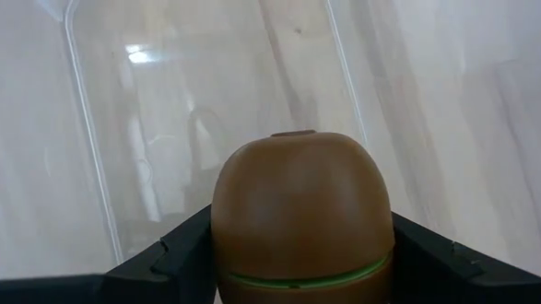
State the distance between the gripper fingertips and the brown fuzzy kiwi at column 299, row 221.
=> 0.043 metres
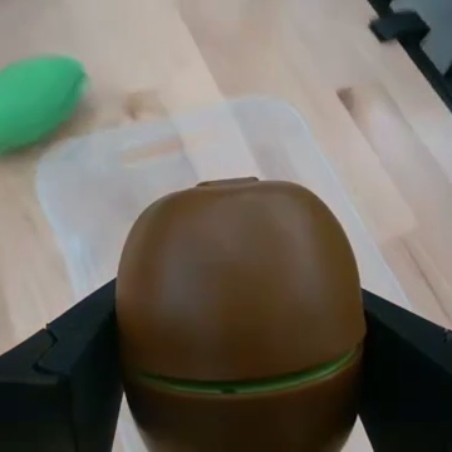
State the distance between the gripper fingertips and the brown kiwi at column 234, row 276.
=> 0.043 metres
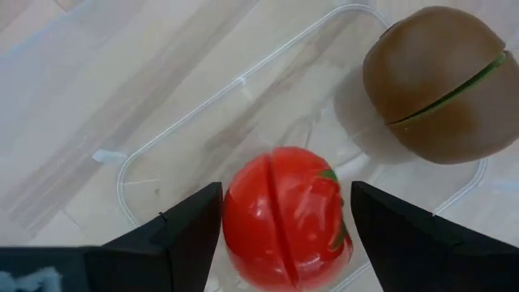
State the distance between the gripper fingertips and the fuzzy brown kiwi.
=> 0.070 metres
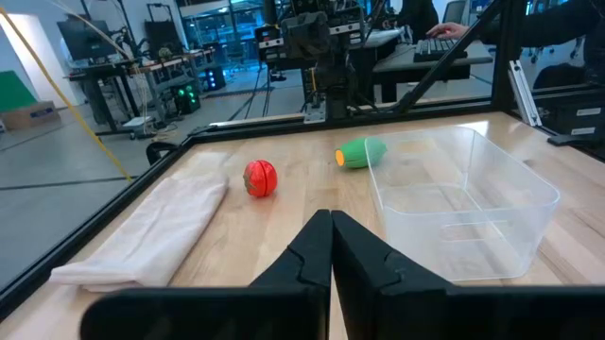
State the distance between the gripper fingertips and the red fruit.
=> 0.342 metres
